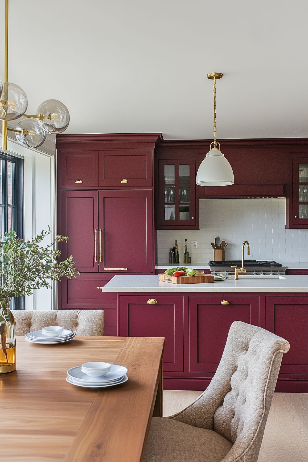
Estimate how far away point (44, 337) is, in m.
1.94
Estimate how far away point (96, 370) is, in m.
1.37
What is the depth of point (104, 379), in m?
1.39
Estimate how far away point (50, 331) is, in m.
1.95
